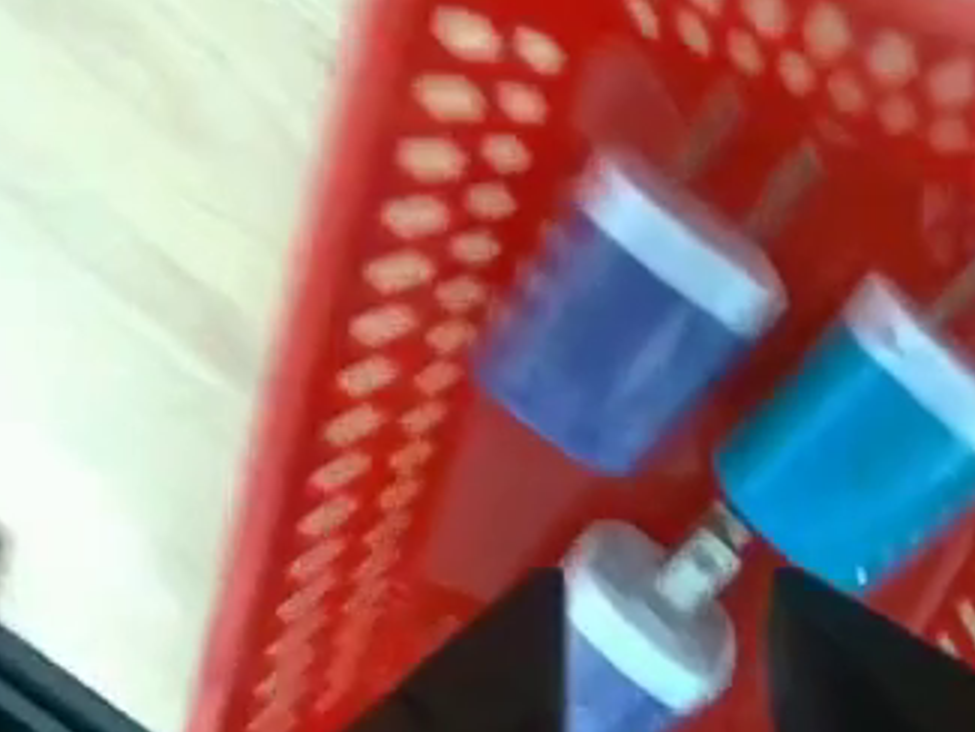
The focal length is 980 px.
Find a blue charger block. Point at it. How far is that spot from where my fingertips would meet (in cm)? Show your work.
Where the fingertips would meet: pixel (662, 605), depth ≈ 10.9 cm
Blue charger block: pixel (895, 433), depth ≈ 12.4 cm
Ahead = object depth - fingertip depth = 12.4 - 10.9 = 1.5 cm
Right of the fingertips ≈ 3.1 cm
Down from the fingertips ≈ -1.9 cm
Straight-line distance = sqrt(ahead^2 + right^2 + down^2) = sqrt(1.5^2 + 3.1^2 + (-1.9)^2) = 3.9 cm
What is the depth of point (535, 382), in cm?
13.4
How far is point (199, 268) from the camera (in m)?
0.167
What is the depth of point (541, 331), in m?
0.133
